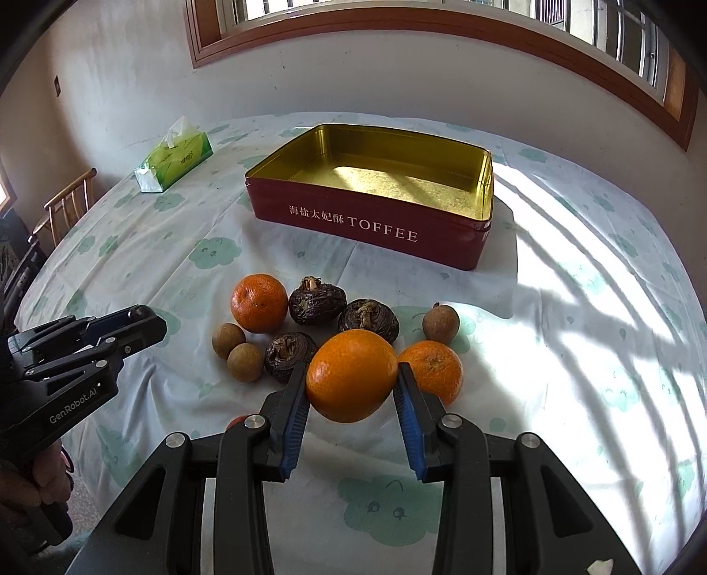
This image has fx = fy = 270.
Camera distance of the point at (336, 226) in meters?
Its depth is about 0.24 m.
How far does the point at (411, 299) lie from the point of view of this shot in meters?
That's 0.20 m.
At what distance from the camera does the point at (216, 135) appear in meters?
It's roughly 0.51 m from the lens.
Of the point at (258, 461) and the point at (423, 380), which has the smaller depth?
Should be the point at (258, 461).
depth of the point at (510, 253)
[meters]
0.23 m, roughly.
